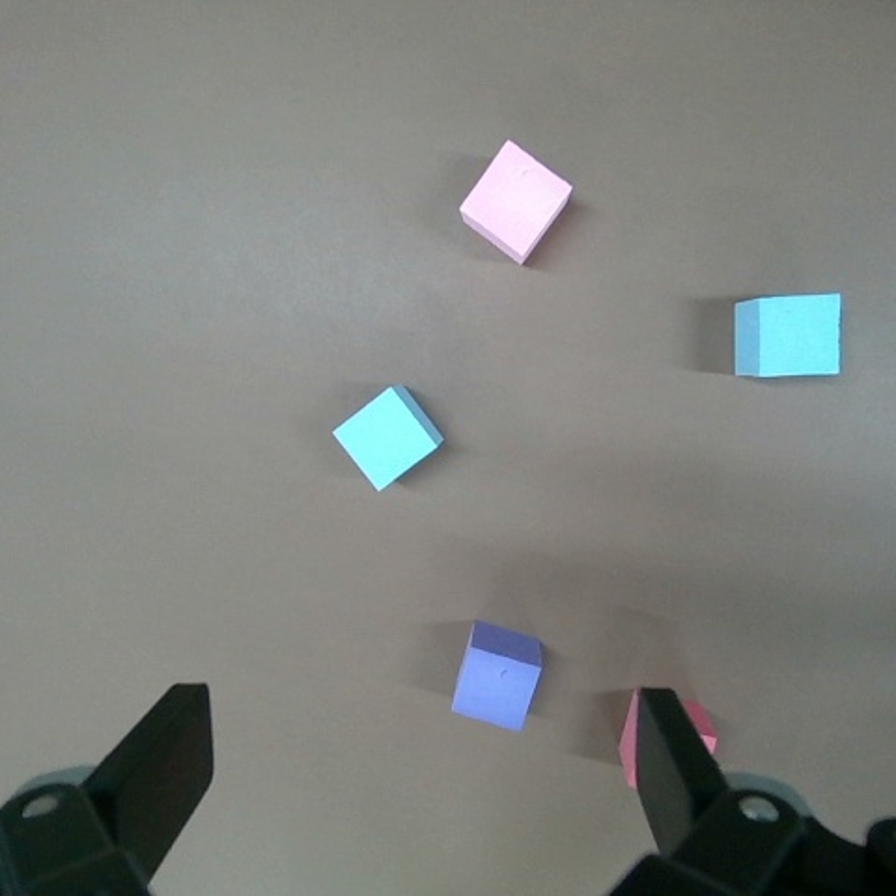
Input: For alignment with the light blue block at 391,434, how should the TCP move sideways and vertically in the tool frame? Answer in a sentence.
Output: The alignment correction needed for the light blue block at 391,434 in the gripper frame is 5.1 cm left and 4.4 cm up.
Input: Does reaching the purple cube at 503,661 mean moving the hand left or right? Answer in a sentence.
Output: To center on the purple cube at 503,661, the arm must translate right.
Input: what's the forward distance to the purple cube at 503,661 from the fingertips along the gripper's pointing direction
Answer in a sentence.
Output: The fingertips would draw even with the purple cube at 503,661 after a forward move of 41.5 cm.
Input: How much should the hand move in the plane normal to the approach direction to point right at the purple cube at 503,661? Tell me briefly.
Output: It's 3.8 cm right and 14.3 cm down.
